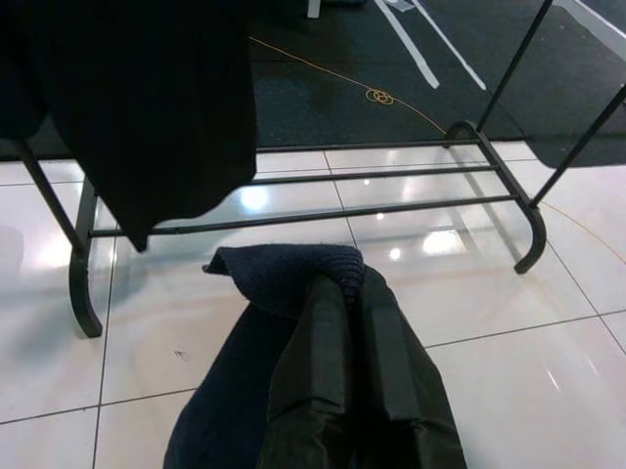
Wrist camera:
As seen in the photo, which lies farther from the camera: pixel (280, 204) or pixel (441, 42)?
pixel (441, 42)
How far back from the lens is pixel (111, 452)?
approximately 62.5 centimetres
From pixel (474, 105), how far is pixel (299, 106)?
approximately 61.6 centimetres
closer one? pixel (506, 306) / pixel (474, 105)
pixel (506, 306)
